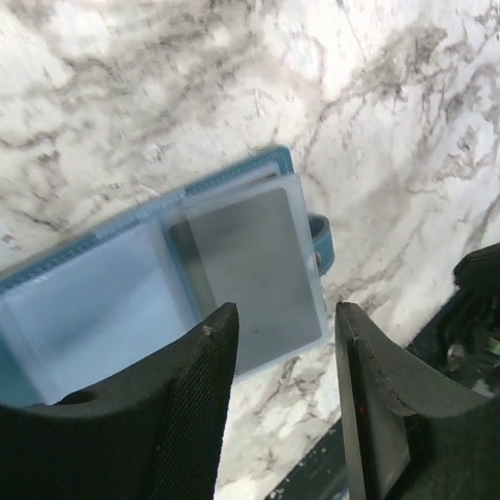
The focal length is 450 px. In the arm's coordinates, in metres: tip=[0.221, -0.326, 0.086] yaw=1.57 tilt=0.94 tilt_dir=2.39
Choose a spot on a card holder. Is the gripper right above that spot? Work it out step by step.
Card holder: at (222, 244)
Spot straight below the gripper: (192, 274)
Offset right in the picture ≈ 0.015 m
Offset up in the picture ≈ 0.011 m
Picture right, in the arm's axes = (cos(yaw), sin(yaw)) = (cos(1.57), sin(1.57)) = (0.001, 1.000)
Picture up, in the arm's axes = (-sin(yaw), cos(yaw)) = (-1.000, 0.001)
Move = offset right × picture right + offset up × picture up = 0.015 × (0.001, 1.000) + 0.011 × (-1.000, 0.001) = (-0.011, 0.015) m
Target = tip + move = (0.221, -0.326) + (-0.011, 0.015) = (0.210, -0.311) m
Length of the move = √((-0.011)² + 0.015²) = 0.019 m
Lined up (within 0.02 m)? 0.019 < 0.02, so yes
